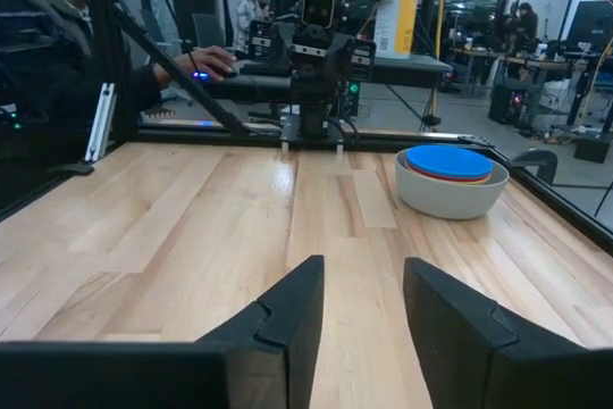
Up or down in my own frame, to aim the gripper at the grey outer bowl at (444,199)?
Shift down.

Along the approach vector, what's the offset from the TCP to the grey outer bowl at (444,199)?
360 millimetres ahead.

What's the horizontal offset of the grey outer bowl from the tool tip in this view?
My estimate is 130 millimetres right.

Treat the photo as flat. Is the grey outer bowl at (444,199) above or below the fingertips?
In the photo, the grey outer bowl at (444,199) is above the fingertips.

